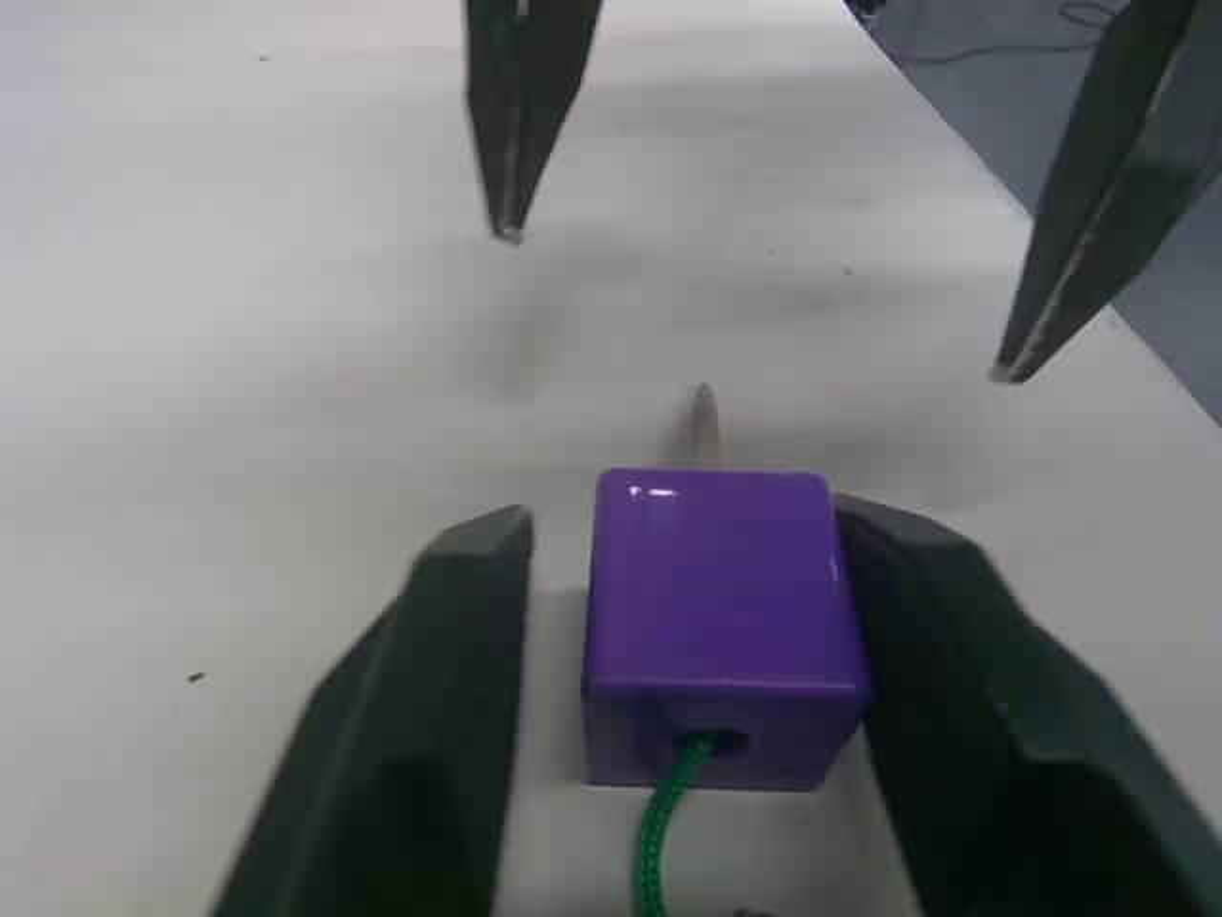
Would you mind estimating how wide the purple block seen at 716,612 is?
2.8 cm.
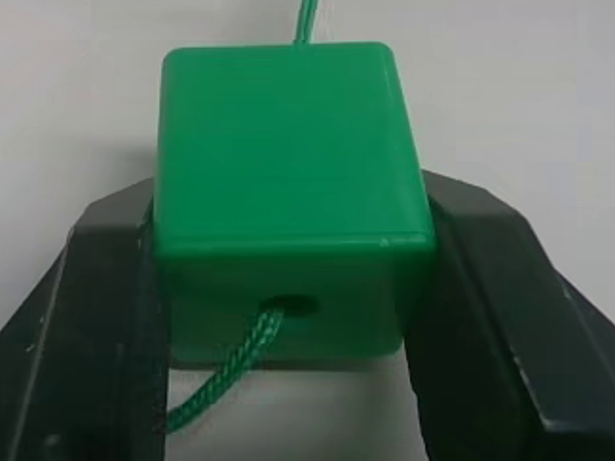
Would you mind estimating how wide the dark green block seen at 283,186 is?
2.8 cm.
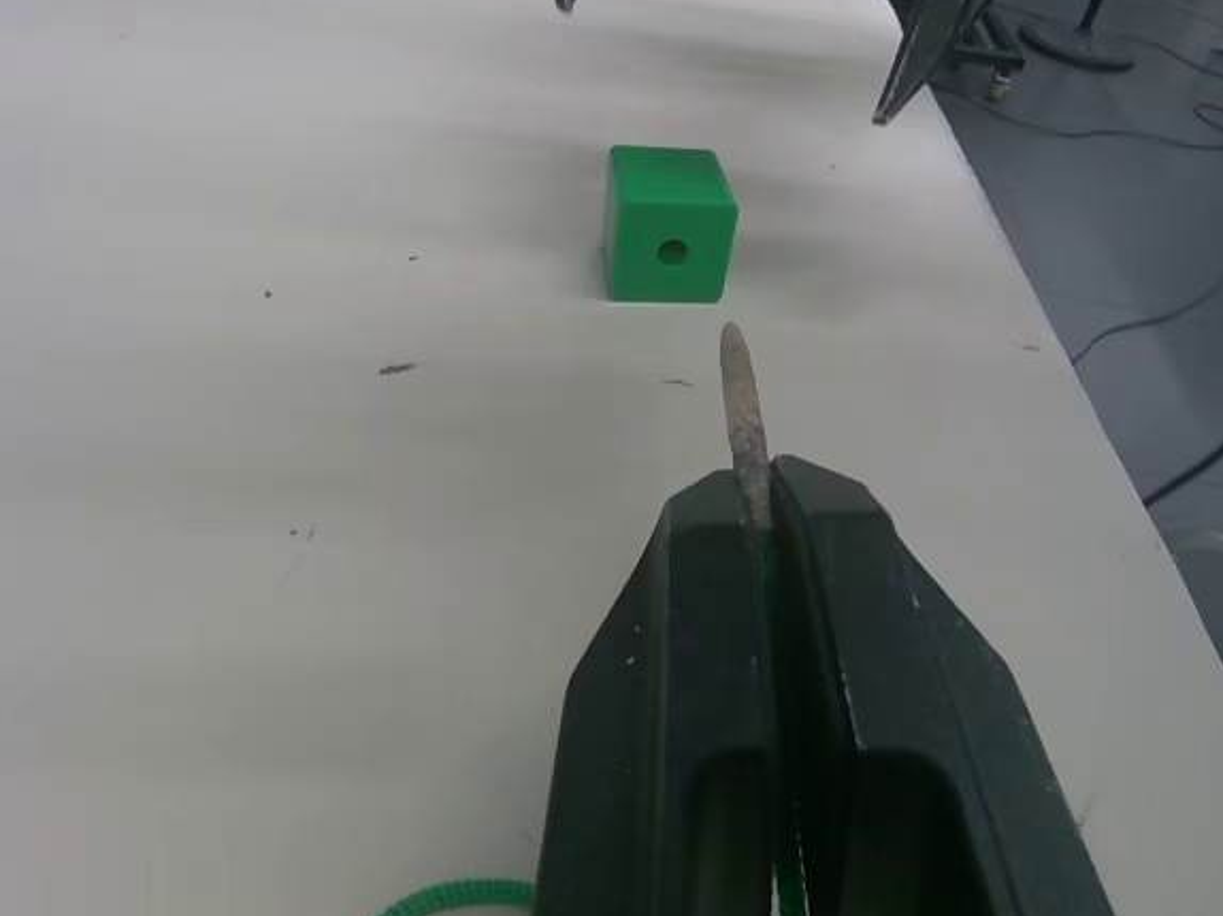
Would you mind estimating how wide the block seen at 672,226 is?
3.1 cm.
